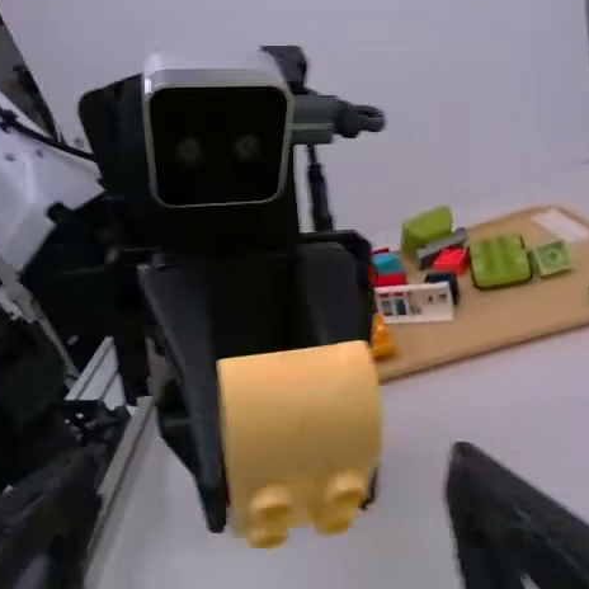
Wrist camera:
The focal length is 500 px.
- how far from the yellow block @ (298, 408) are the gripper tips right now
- The fingertips are 1.6cm from the yellow block @ (298, 408).
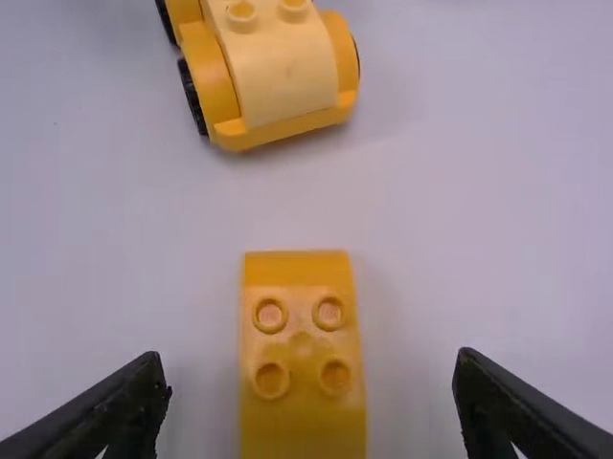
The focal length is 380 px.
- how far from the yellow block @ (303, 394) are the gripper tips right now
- The fingertips are 0.7cm from the yellow block @ (303, 394).
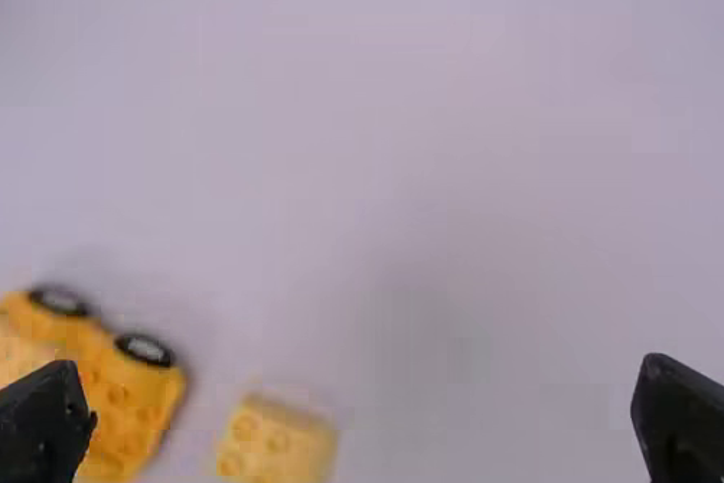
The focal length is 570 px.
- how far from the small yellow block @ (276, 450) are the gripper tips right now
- The fingertips are 16.9cm from the small yellow block @ (276, 450).
